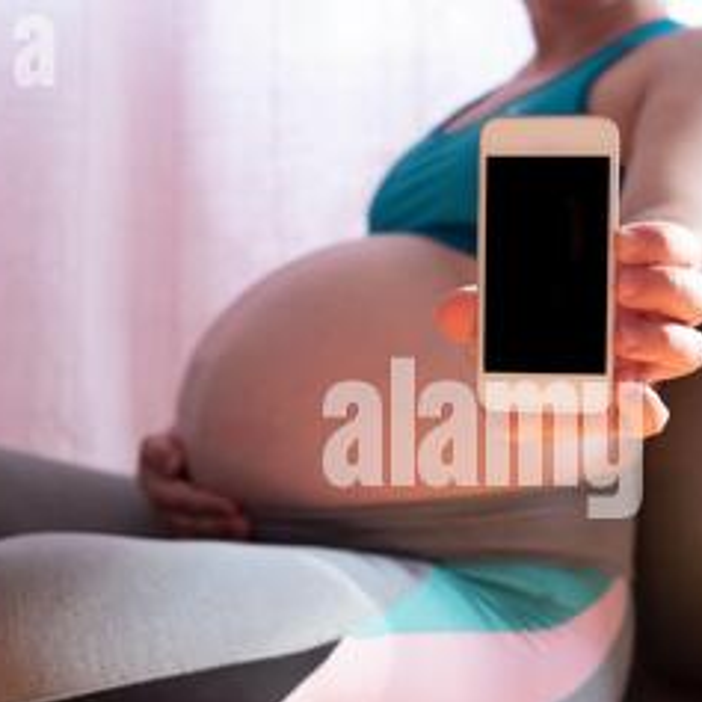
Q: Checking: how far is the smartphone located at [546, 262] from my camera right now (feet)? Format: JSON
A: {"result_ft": 3.1}
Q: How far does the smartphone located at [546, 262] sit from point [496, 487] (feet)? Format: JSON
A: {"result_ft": 1.4}
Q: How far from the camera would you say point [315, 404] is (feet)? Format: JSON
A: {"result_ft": 4.6}
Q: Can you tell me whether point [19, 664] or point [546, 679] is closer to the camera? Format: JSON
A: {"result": "point [19, 664]"}
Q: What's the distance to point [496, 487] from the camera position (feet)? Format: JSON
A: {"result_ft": 4.5}
